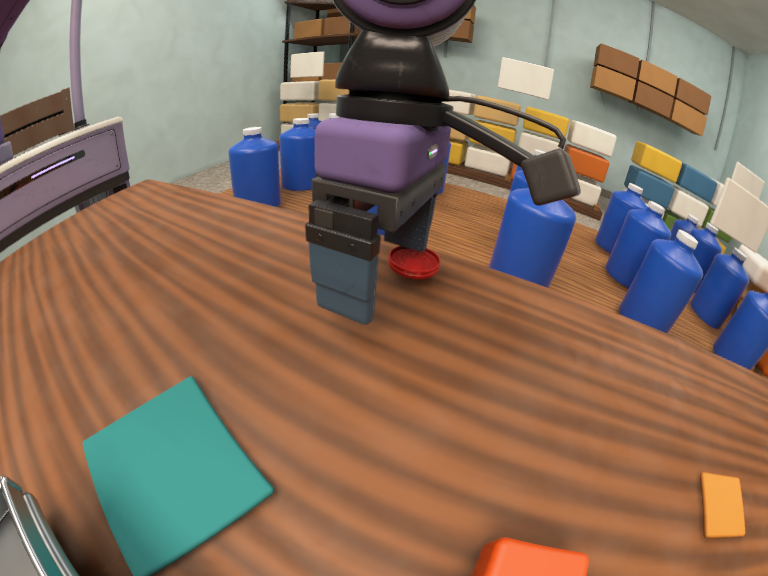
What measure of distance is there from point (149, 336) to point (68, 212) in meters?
3.355

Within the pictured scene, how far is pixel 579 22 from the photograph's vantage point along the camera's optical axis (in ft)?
9.097

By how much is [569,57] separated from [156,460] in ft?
18.091

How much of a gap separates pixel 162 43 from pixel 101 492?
12.845ft

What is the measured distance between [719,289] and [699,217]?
2.250m

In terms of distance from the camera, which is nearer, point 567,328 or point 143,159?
point 567,328

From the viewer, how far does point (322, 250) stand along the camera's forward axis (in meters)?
0.169

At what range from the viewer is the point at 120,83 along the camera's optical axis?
5.870ft

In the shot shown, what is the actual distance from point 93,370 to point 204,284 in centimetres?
12.3

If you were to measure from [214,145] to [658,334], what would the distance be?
14.145 ft

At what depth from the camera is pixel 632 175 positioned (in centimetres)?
273.1

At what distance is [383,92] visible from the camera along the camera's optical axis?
139 mm

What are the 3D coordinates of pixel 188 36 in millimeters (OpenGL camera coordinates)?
(-2170, 2792, -2170)

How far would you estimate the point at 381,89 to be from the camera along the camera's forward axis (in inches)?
5.33

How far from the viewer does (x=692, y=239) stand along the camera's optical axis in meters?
0.903

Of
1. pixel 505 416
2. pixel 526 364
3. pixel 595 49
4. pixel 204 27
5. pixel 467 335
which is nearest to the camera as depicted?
pixel 505 416

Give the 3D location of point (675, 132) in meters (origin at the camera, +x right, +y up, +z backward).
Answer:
(4.540, 2.422, -2.895)

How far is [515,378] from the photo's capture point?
0.623 feet

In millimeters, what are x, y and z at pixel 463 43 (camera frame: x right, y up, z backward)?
(1258, 3870, -3770)

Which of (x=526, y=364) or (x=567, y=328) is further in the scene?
(x=567, y=328)

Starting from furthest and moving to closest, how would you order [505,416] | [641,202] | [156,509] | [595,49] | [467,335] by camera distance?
[595,49], [641,202], [467,335], [505,416], [156,509]

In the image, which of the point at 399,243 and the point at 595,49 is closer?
the point at 399,243

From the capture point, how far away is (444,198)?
228.4 cm
